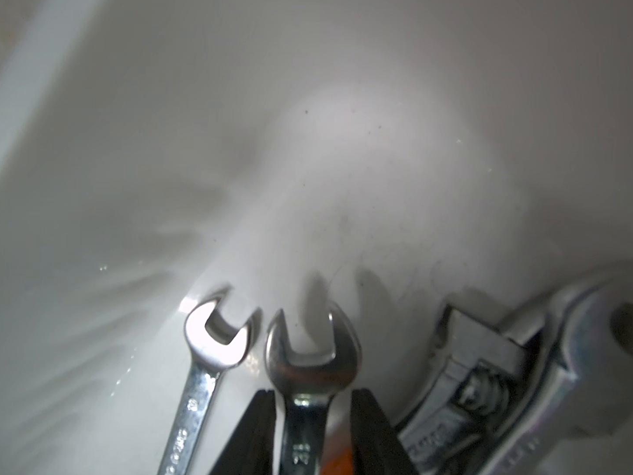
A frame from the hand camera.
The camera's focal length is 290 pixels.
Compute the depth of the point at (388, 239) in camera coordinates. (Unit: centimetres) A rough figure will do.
Roughly 9 centimetres.
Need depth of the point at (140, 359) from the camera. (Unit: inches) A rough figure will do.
Roughly 4 inches from the viewpoint.
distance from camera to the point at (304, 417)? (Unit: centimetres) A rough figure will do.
Around 8 centimetres.
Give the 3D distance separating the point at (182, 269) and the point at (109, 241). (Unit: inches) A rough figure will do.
About 1 inch.
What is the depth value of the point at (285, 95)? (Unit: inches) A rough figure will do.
It's roughly 4 inches from the lens.
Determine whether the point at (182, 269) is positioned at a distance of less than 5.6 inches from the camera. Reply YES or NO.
YES
